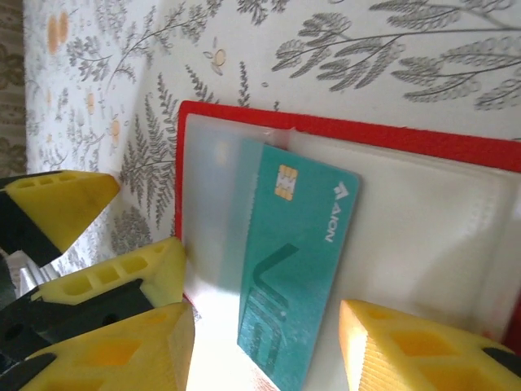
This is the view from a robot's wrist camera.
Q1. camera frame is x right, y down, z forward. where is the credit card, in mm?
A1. (12, 23, 112)

